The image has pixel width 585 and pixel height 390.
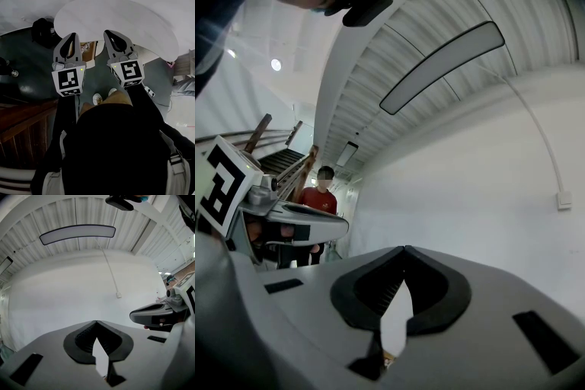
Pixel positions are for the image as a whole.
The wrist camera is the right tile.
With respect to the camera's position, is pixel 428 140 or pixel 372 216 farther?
pixel 372 216

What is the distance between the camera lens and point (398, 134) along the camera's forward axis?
146.7 centimetres

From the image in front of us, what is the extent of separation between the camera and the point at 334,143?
75.28 inches

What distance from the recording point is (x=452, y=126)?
0.77 meters

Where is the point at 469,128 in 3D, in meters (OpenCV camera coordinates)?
(0.551, -0.483, 0.630)

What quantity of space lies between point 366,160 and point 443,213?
2.13 meters

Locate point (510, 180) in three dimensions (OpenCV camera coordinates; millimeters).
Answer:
(584, -72, 385)

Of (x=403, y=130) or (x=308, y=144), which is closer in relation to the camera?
(x=403, y=130)

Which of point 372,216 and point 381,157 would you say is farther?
point 381,157

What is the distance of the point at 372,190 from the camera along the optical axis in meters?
1.70

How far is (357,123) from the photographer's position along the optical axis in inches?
54.22

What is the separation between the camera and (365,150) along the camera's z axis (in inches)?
79.30

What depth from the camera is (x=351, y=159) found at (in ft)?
8.26

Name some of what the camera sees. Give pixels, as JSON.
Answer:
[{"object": "bystander", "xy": [318, 199]}]

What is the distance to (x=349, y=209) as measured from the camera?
2490 millimetres

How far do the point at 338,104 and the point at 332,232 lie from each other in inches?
60.94

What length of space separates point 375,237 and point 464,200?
1043mm

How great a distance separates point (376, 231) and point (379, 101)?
4.676 ft
